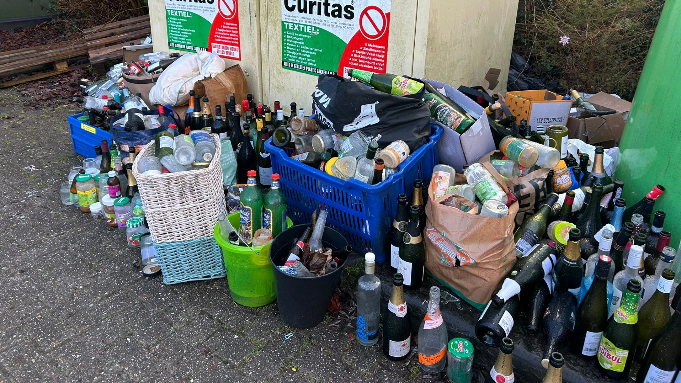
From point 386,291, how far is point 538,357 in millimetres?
849

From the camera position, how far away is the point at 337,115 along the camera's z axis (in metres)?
2.88

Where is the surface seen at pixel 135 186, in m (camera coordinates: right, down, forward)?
(-1.59, -0.04, 3.49)

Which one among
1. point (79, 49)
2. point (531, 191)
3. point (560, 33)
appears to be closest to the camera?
point (531, 191)

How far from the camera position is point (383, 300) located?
103 inches

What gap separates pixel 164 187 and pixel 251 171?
50 centimetres

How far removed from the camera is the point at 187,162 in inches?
108

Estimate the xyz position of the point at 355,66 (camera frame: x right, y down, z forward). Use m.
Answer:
(0.13, -1.10, 3.96)

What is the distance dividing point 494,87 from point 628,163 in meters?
1.49

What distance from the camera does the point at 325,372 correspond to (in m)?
2.28

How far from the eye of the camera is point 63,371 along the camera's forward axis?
229cm

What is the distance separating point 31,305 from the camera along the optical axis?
271 centimetres

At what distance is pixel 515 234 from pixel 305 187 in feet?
4.21

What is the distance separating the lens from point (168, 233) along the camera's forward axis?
2.69m

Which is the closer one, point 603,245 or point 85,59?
point 603,245

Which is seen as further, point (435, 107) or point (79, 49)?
point (79, 49)

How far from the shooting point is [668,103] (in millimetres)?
2428

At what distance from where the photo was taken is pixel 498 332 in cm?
204

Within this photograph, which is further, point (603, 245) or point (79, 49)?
point (79, 49)

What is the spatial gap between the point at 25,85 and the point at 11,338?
234 inches

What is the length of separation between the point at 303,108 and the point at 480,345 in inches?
121

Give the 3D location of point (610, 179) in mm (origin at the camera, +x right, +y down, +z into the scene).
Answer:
(1754, -77, 2922)

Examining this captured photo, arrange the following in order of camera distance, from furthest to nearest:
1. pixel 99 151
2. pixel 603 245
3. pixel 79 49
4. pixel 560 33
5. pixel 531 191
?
1. pixel 79 49
2. pixel 560 33
3. pixel 99 151
4. pixel 531 191
5. pixel 603 245
